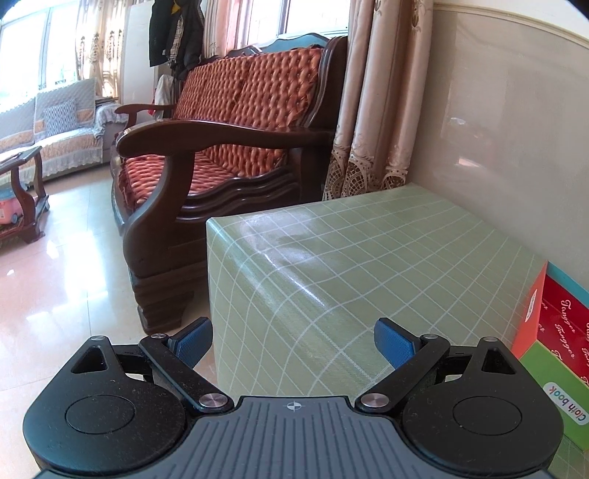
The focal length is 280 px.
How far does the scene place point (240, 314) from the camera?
31.0 cm

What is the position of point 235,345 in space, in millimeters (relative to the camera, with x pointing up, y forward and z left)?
(-115, 333, 75)

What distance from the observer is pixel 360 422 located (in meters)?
0.05

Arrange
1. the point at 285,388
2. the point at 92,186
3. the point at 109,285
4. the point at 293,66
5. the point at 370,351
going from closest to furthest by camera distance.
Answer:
1. the point at 370,351
2. the point at 285,388
3. the point at 293,66
4. the point at 109,285
5. the point at 92,186

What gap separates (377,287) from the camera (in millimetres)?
283

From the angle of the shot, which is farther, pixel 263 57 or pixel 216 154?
pixel 216 154

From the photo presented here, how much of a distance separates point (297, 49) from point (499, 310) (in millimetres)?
919

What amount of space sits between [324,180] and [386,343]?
27.74 inches

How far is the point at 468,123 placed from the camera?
0.52 meters

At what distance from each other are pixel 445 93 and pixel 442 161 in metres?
0.18

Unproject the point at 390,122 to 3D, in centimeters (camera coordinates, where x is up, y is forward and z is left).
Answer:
(33.9, 61.8, -24.6)

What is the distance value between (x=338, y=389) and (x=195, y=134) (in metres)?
0.54

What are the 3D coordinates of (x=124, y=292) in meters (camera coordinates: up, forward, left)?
(-0.133, 0.853, 0.610)

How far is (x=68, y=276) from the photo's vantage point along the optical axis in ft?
2.83

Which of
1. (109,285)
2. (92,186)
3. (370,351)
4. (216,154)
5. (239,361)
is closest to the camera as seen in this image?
(370,351)

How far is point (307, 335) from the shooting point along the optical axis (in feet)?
0.76

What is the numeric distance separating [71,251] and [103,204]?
1.696 feet

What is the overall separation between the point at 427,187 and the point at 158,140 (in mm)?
656

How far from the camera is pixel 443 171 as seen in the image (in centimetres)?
61.0

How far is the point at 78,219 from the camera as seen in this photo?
4.041 ft

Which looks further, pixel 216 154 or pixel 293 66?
pixel 216 154

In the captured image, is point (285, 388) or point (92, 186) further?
point (92, 186)

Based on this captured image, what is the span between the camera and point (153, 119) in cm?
181.7
